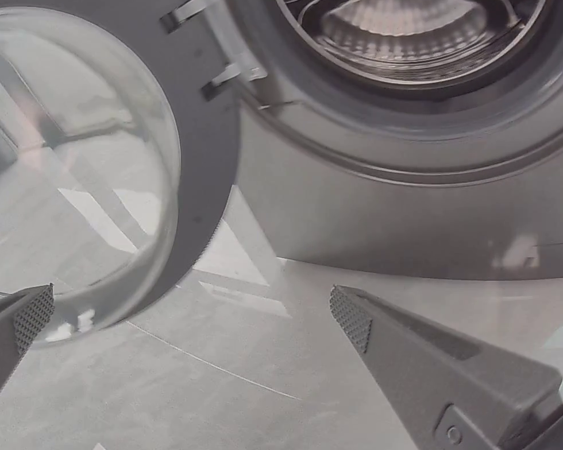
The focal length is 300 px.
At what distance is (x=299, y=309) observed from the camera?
57.0 centimetres

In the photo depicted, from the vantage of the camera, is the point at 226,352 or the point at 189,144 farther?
the point at 226,352

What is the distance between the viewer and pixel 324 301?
1.861ft

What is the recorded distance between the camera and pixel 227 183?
0.33 meters

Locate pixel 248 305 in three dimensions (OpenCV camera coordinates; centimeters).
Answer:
(-6.0, 15.9, 60.5)

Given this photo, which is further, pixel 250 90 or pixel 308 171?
pixel 308 171

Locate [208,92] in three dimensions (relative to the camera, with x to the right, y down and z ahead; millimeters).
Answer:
(-66, -125, 259)

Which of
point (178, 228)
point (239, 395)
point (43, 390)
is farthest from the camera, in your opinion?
point (43, 390)

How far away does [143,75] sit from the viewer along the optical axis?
21.7 centimetres

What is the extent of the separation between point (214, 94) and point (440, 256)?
395 millimetres

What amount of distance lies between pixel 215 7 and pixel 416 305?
20.44 inches

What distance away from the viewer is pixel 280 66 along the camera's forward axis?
0.28 metres

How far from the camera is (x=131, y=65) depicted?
20.4cm

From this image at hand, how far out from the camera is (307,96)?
0.31m

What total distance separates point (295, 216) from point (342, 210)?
8.4cm

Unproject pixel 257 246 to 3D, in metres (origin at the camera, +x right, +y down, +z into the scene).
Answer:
(-0.053, 0.049, 0.692)

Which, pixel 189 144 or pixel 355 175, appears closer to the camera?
pixel 189 144

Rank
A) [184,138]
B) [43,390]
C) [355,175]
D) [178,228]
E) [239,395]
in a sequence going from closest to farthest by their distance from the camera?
[184,138] → [178,228] → [355,175] → [239,395] → [43,390]

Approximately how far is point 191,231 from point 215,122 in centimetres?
12.7

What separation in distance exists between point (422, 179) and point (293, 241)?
0.27 metres

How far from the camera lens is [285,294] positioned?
59.8 centimetres

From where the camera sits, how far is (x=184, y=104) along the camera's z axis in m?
0.25

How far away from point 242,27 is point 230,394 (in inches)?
21.47
